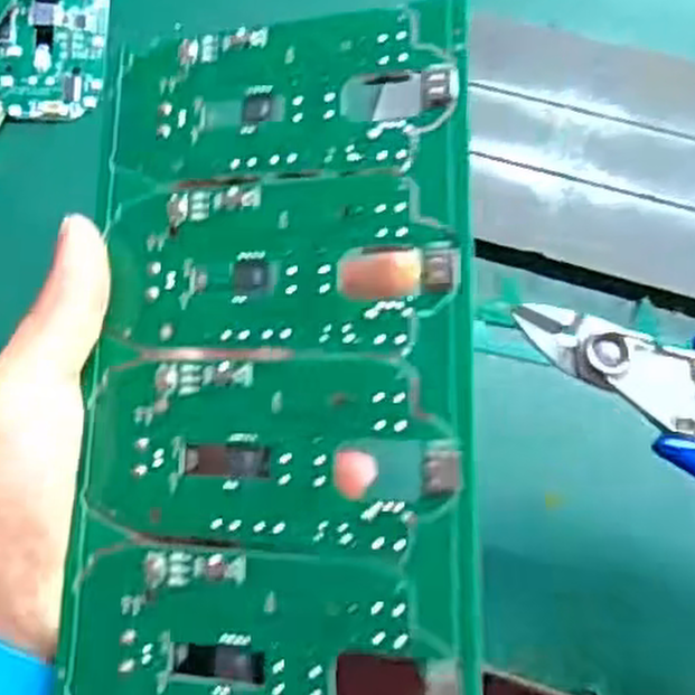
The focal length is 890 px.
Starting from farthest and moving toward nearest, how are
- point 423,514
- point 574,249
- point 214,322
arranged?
point 574,249 → point 214,322 → point 423,514

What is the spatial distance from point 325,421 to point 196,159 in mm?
83

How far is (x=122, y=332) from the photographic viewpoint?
245 mm

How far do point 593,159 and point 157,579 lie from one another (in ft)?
0.737

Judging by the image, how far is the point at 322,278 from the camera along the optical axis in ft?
0.757

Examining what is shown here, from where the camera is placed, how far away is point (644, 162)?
34.5 cm

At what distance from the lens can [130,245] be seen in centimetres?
24.9

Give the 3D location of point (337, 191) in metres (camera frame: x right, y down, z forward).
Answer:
(-0.003, -0.041, 0.233)

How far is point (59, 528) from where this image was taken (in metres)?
0.238

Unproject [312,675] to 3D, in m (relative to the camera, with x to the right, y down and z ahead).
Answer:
(-0.009, 0.076, 0.218)

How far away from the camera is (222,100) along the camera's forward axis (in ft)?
0.809

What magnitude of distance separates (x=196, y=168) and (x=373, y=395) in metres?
0.082

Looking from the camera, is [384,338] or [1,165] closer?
[384,338]

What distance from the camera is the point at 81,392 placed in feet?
0.794

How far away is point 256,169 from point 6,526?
11.6 cm

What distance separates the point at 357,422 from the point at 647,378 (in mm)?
70

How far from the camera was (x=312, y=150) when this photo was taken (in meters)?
0.236

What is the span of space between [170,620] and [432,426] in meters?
0.083

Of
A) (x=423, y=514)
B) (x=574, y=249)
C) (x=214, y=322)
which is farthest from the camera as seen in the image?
(x=574, y=249)

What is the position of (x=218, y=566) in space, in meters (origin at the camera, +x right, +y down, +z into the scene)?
(-0.033, 0.055, 0.229)

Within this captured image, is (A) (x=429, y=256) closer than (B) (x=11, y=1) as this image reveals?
Yes

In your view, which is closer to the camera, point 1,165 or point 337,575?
point 337,575

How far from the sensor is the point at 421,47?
0.231 metres
